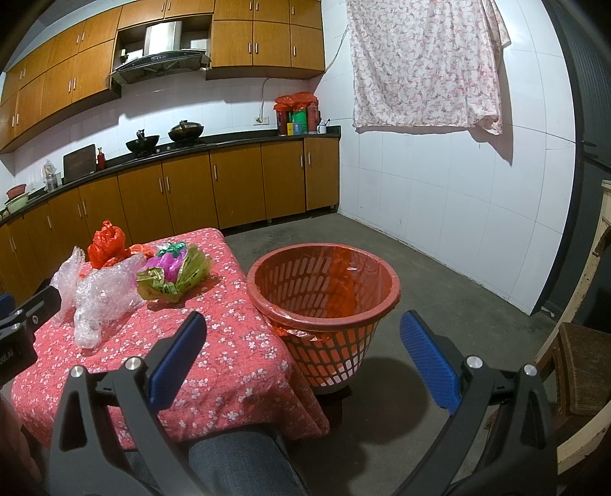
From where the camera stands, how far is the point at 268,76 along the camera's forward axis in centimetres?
191.8

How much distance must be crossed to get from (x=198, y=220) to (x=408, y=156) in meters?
1.625

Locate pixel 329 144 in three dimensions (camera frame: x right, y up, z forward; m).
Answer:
(0.229, 0.950, 1.972)

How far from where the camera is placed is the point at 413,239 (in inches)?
61.12

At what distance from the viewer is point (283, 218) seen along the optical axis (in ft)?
7.213

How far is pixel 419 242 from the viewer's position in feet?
4.958

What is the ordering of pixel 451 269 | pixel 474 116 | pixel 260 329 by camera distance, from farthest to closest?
1. pixel 451 269
2. pixel 474 116
3. pixel 260 329

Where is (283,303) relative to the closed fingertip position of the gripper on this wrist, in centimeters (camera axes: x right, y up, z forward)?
(-5.0, -8.9, 40.9)

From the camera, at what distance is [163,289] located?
33.3 centimetres

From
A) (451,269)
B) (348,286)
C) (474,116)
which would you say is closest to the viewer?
(348,286)

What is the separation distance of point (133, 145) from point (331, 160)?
174.8cm

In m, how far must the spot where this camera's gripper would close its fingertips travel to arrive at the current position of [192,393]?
0.199

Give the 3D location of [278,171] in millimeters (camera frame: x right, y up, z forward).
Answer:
(-211, 646, 1879)

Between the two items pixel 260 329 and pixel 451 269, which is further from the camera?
pixel 451 269

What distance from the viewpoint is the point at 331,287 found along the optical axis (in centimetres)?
57.2

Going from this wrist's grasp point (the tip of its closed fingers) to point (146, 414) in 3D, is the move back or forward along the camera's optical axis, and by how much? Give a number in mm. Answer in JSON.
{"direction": "back", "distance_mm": 87}

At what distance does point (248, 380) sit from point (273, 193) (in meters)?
1.822

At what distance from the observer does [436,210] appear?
51.62 inches

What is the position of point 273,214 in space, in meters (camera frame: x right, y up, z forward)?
(-0.264, 0.297, 2.025)

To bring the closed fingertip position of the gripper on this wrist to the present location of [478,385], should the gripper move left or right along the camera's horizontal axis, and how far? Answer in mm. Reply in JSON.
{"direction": "right", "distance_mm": 56}

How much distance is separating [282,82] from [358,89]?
0.959 metres

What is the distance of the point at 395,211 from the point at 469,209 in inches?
24.48

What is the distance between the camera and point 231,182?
173.9 centimetres

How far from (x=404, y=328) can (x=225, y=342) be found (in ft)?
0.816

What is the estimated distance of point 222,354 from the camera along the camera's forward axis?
26.5 centimetres

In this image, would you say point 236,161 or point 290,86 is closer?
point 236,161

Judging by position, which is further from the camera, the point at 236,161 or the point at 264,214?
the point at 264,214
